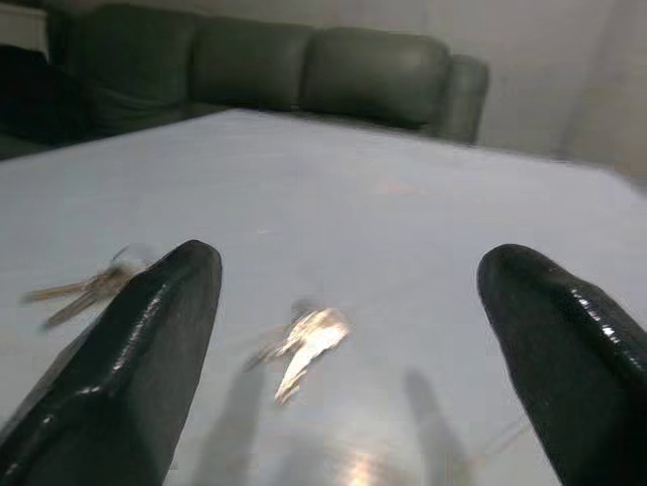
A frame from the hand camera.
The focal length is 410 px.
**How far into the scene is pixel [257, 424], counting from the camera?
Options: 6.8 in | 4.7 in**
6.8 in

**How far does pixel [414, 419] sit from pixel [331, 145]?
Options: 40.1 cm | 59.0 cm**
59.0 cm

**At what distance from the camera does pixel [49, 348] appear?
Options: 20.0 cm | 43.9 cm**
20.0 cm

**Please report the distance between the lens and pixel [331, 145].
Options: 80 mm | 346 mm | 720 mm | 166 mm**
720 mm

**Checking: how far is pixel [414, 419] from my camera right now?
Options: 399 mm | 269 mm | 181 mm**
181 mm

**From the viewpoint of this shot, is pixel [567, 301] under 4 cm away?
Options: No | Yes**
No

